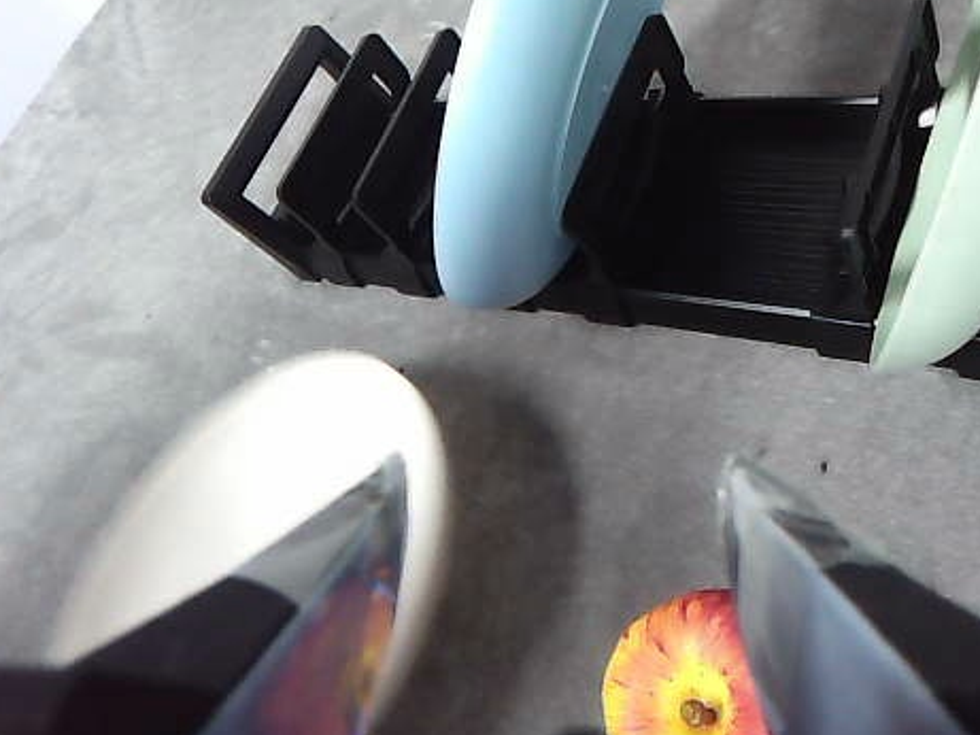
Q1. Which horizontal and vertical shift centers the end effector on the apple at (681, 699)? Reply in plain English.
A1. In its own frame, the gripper should go toward the apple at (681, 699) by 3.2 cm right and 12.8 cm down.

Q2. Measured only along the gripper's pointing direction, how far away from the fingertips is the apple at (681, 699)? Reply in plain English.
A2. The gripper's remaining advance to be level with the apple at (681, 699) is 9.5 cm.

